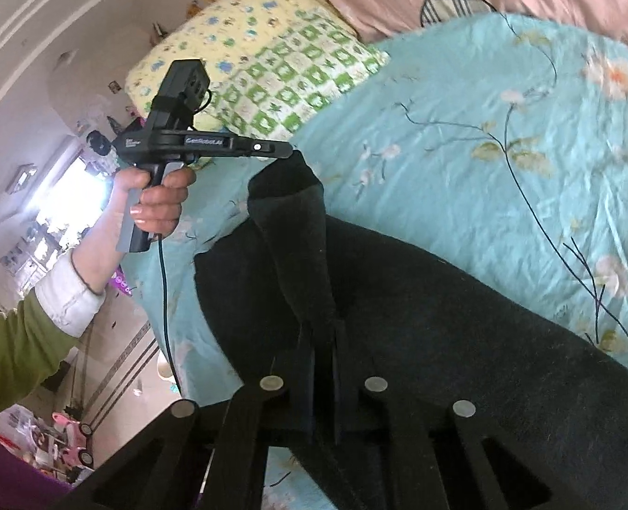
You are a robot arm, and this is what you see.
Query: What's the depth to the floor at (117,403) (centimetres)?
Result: Roughly 175.0 cm
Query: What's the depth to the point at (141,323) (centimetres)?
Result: Roughly 227.1 cm
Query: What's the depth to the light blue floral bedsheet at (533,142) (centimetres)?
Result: Roughly 19.4 cm
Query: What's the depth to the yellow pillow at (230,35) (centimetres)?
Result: Roughly 50.4 cm
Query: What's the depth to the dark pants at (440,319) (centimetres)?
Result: Roughly 13.7 cm
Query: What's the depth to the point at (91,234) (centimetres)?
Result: Roughly 27.2 cm
